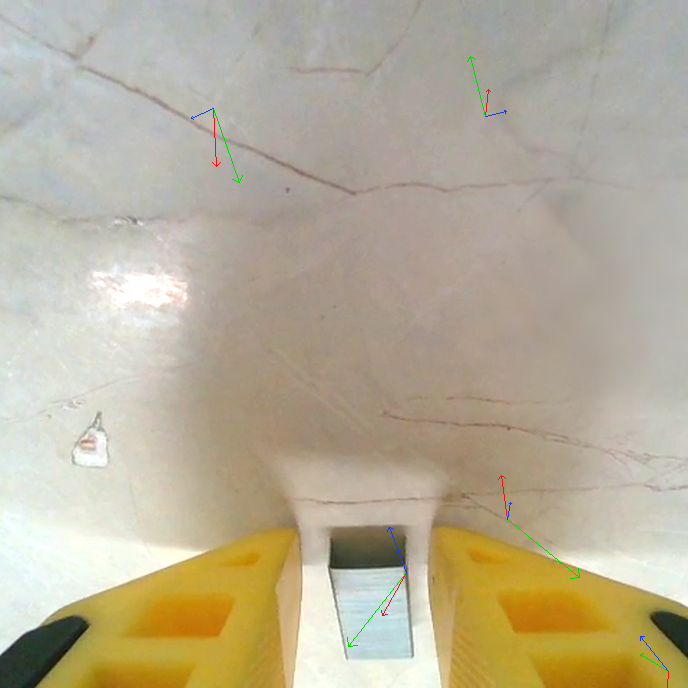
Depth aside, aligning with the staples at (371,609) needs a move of 0.2 cm right and 1.2 cm down.
